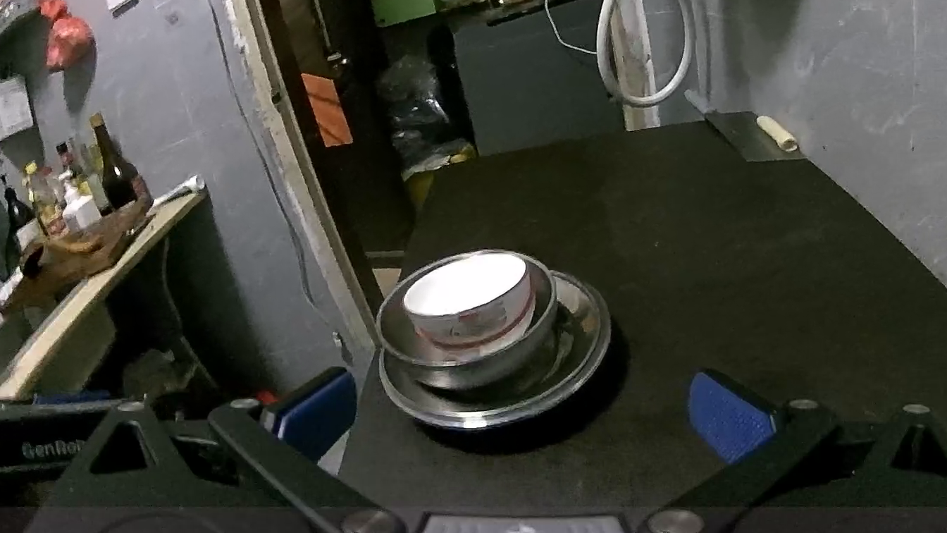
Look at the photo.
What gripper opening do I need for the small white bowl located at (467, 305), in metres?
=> 0.080 m
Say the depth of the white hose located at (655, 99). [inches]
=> 34.7 in
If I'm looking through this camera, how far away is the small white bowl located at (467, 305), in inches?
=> 12.7 in
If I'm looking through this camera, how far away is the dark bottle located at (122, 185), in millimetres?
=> 939 mm
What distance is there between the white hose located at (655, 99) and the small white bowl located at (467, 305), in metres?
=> 0.686 m
